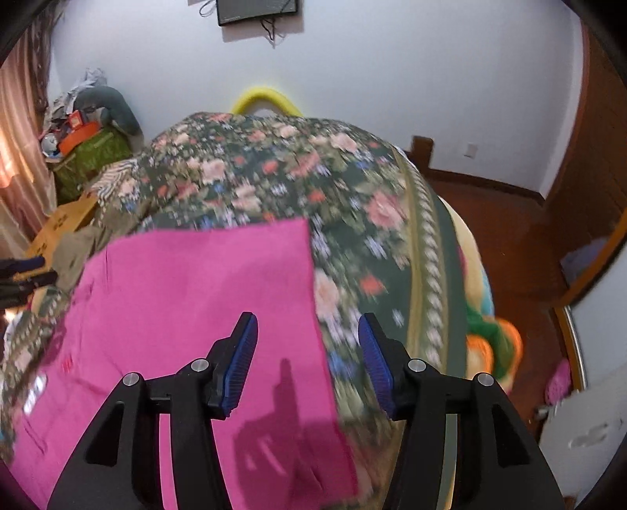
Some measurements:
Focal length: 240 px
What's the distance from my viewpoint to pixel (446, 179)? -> The image puts pixel (446, 179) at a depth of 135.2 centimetres.
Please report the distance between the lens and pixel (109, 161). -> Looking through the camera, pixel (109, 161) is about 105.9 centimetres away.
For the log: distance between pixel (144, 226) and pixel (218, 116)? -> As the crow flies, pixel (144, 226) to pixel (218, 116) is 42.9 centimetres.
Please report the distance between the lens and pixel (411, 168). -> The z-distance from the camera to pixel (411, 168) is 35.8 centimetres.
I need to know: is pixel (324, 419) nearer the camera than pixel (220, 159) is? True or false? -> true
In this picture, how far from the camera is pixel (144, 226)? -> Seen from the camera, pixel (144, 226) lies at a depth of 28.4 centimetres.
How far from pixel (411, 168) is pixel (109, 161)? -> As the crow flies, pixel (109, 161) to pixel (411, 168) is 165.5 centimetres.
